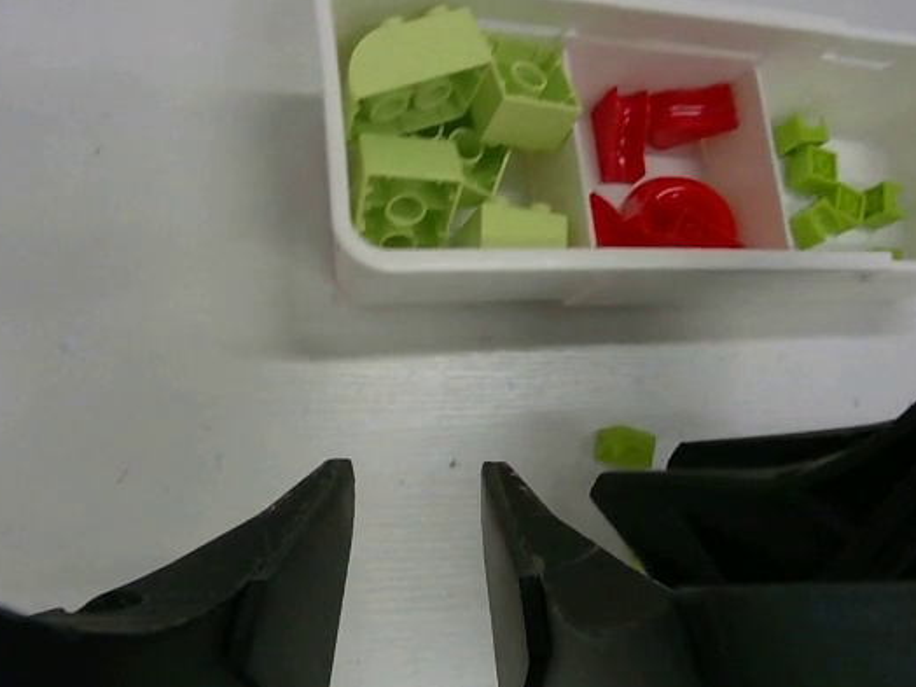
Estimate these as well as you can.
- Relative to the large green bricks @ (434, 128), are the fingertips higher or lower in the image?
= Lower.
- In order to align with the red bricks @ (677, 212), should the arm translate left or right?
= right
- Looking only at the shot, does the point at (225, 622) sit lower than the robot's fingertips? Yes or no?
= Yes.
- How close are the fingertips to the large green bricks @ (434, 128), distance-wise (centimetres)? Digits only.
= 14.3
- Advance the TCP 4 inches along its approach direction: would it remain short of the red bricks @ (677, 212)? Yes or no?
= Yes.
